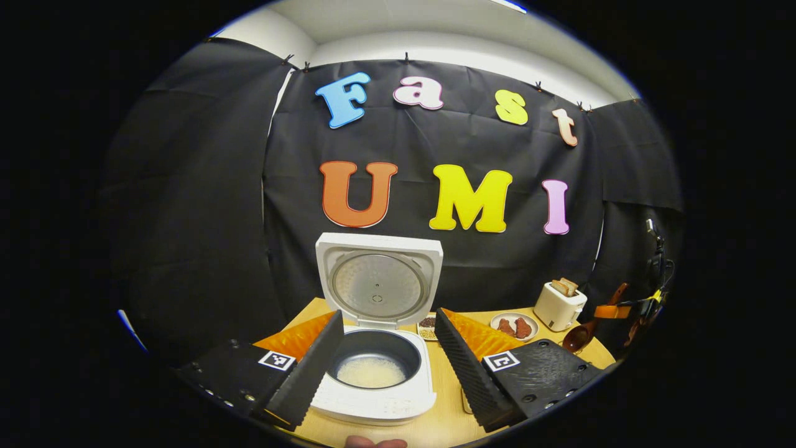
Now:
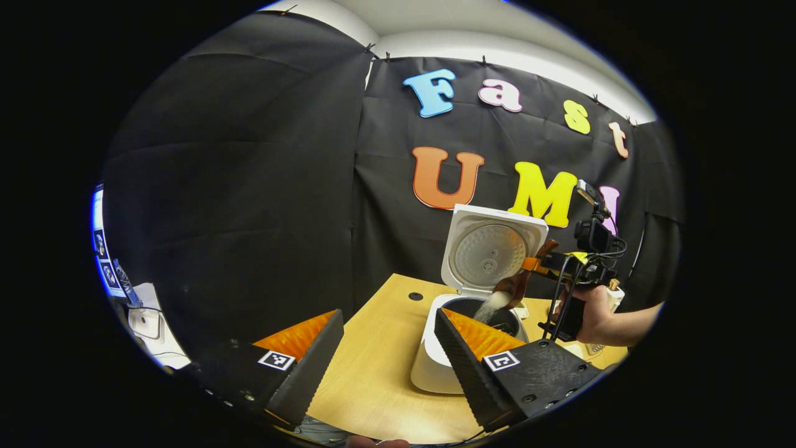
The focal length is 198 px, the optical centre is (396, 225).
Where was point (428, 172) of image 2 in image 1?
[336, 188]
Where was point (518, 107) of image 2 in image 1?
[439, 103]
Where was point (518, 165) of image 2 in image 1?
[438, 169]
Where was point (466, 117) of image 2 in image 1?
[379, 122]
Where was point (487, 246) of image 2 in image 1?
[368, 278]
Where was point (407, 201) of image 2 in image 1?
[317, 222]
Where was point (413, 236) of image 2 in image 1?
hidden
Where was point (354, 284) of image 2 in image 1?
[285, 309]
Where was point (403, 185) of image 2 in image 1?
[313, 205]
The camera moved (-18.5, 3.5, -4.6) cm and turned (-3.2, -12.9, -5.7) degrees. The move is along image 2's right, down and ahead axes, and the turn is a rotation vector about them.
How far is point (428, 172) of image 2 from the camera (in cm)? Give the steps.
Same point in image 1: (336, 188)
Lens distortion: too large to triangulate
Depth by eye ≈ 83.1 cm
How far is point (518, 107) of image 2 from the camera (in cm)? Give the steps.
Same point in image 1: (439, 103)
Lens distortion: too large to triangulate
Depth by eye ≈ 64.0 cm
